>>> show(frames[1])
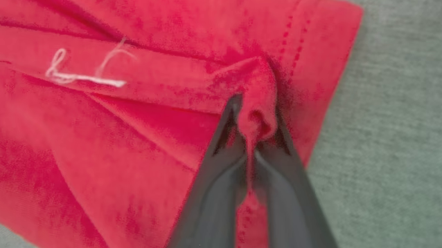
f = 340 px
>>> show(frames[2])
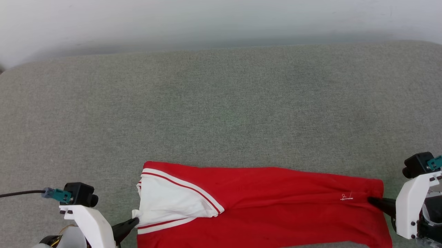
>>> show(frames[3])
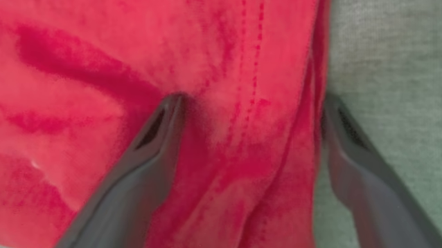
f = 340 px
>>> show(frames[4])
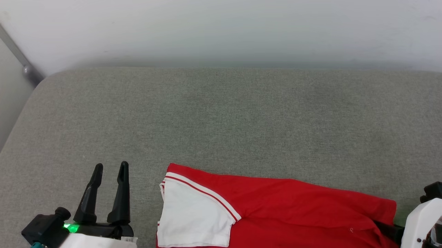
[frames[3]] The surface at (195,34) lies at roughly 3.8 inches from the camera.
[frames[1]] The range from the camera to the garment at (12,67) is 5.0 inches.
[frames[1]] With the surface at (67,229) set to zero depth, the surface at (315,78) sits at -1.6 inches.
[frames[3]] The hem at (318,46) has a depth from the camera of 3.4 inches.
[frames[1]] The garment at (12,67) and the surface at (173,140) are 2.6 inches apart.
